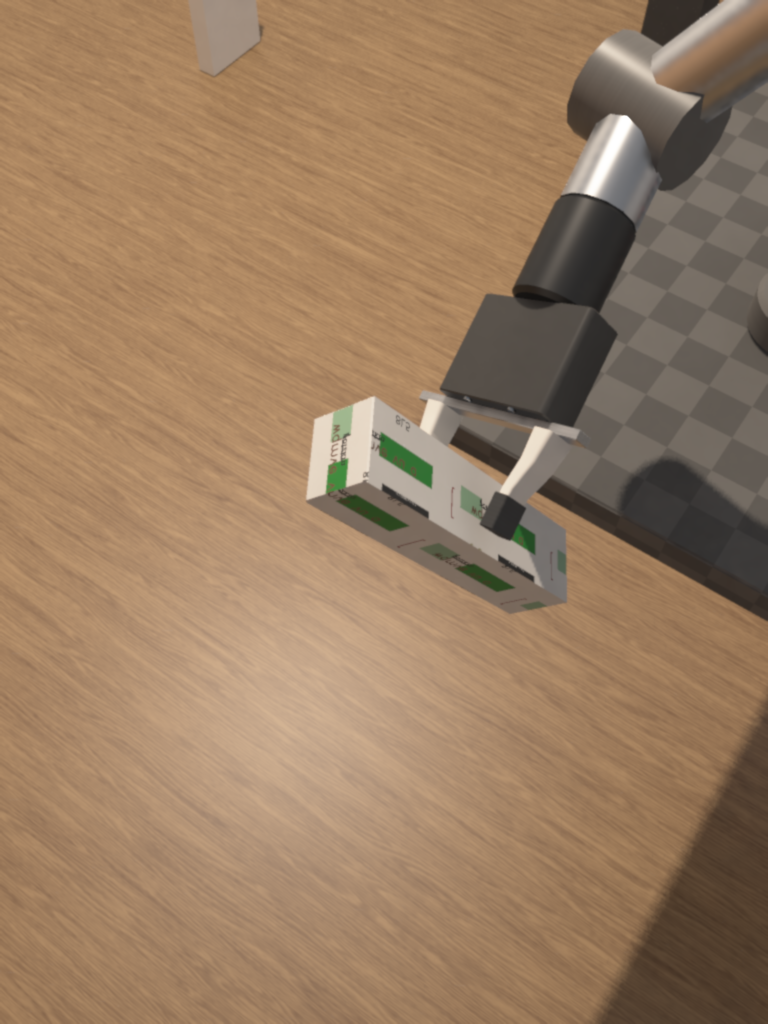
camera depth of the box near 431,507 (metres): 0.52
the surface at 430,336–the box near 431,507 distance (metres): 1.37
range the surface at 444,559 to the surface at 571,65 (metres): 2.05
